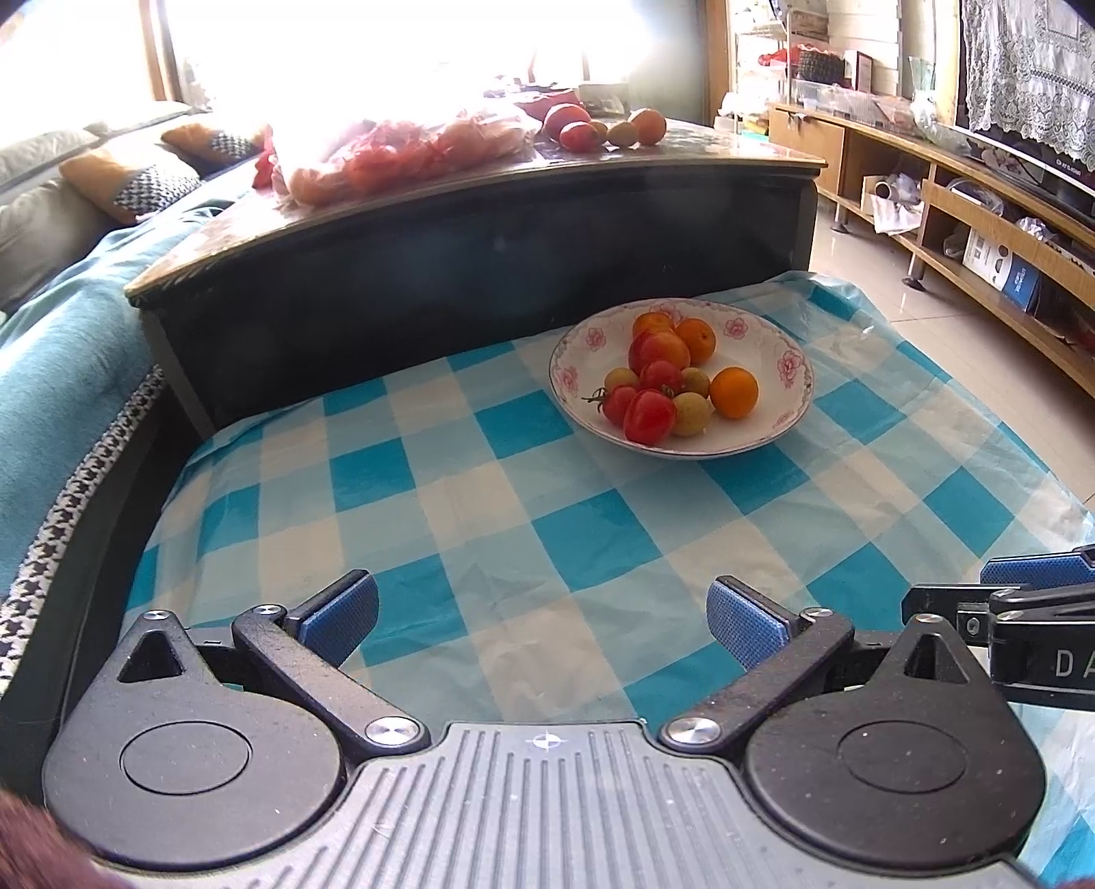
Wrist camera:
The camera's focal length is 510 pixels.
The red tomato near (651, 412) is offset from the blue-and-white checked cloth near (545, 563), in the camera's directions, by 6.0 centimeters right, 8.1 centimeters up and 1.9 centimeters forward.
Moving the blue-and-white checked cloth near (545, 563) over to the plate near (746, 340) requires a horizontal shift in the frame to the right.
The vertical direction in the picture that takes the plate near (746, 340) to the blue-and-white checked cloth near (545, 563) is down.
